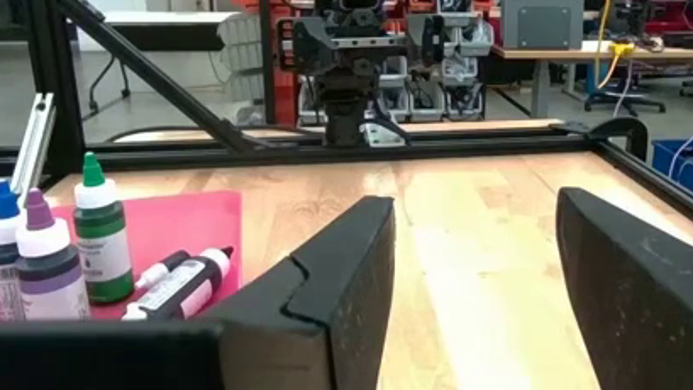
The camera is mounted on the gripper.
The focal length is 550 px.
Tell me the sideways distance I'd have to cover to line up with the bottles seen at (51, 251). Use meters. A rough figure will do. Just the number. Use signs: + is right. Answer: -0.25
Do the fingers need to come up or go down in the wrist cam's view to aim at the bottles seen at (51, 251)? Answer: down
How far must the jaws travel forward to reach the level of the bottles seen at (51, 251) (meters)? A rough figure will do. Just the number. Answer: 0.20
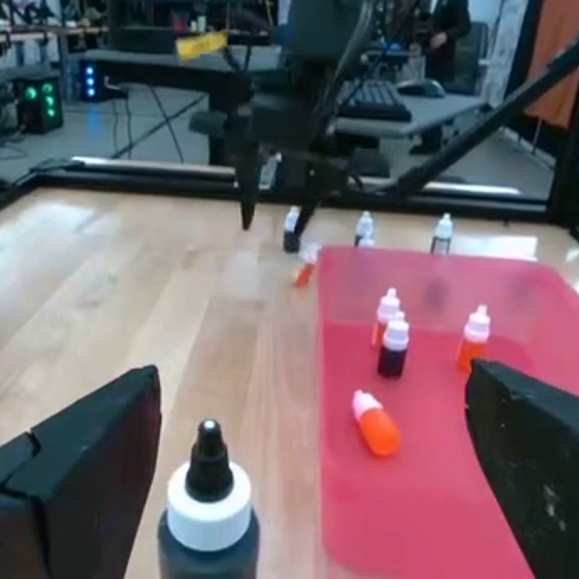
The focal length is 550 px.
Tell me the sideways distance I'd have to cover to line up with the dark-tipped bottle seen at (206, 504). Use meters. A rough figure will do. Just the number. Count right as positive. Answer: -0.03
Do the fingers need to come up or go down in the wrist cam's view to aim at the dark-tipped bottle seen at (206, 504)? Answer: down
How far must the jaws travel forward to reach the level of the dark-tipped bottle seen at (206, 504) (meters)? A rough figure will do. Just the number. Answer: 0.04
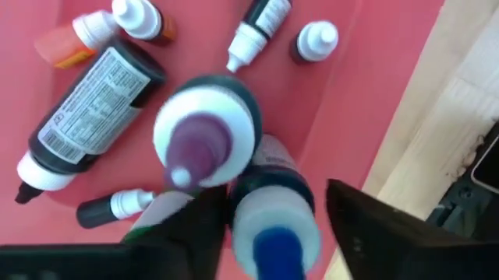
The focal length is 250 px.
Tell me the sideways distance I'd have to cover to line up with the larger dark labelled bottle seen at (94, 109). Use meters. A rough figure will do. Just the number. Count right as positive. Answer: -0.09
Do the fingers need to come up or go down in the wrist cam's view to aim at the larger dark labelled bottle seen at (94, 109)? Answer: up
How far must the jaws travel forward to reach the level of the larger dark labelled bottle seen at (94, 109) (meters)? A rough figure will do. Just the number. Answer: 0.04
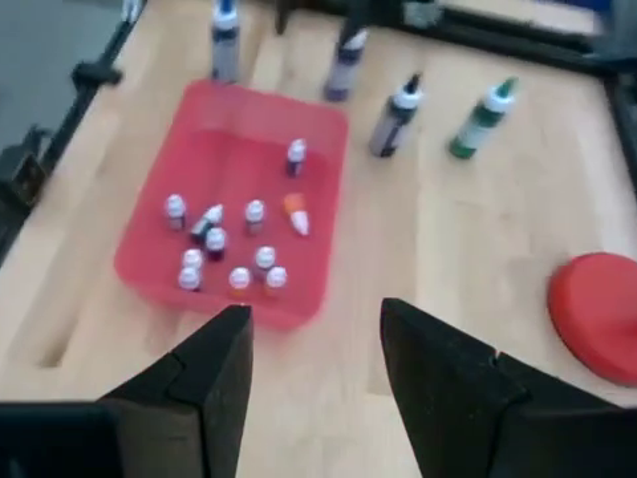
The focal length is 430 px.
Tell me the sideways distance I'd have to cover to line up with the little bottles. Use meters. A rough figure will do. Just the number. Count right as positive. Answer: -0.07
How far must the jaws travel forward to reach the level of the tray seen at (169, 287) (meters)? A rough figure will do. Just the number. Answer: 0.28
